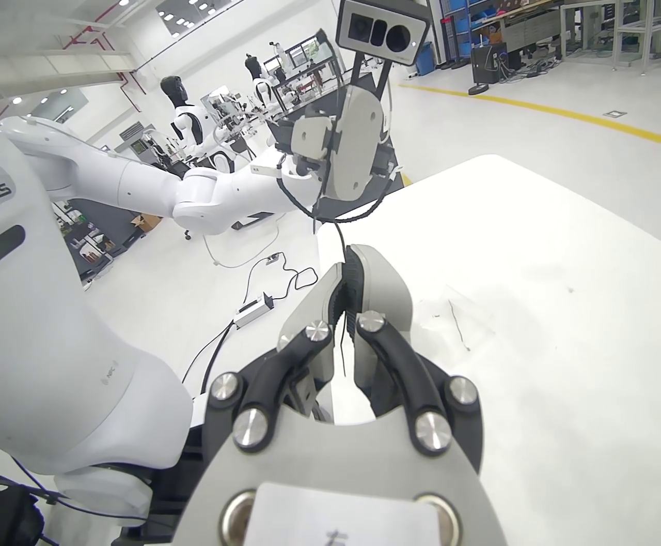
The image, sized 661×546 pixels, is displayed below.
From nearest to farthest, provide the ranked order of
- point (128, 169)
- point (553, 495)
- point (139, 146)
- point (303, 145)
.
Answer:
point (303, 145)
point (553, 495)
point (128, 169)
point (139, 146)

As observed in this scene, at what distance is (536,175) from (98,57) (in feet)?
23.80

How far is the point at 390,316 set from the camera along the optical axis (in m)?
0.10

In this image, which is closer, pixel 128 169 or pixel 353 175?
pixel 353 175

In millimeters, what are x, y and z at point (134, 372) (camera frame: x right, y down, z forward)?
(-346, 202, 407)

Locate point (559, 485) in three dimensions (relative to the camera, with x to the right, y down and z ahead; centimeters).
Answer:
(23.9, 24.1, 22.4)

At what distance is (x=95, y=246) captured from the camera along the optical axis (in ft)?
13.00

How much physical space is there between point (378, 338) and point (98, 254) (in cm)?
566.5

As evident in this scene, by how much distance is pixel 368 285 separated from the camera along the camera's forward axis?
102 mm

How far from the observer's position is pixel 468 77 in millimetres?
3766

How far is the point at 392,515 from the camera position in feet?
0.14

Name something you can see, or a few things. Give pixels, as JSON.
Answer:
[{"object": "zip tie", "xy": [341, 237]}, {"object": "thin dark strand", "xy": [457, 325]}]

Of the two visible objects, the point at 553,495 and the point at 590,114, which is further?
the point at 590,114

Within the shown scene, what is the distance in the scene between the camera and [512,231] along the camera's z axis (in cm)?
48.8

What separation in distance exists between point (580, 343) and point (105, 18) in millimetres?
7241

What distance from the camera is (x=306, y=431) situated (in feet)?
0.19

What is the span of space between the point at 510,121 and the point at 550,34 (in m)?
2.01

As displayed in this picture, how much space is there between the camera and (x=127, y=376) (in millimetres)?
391
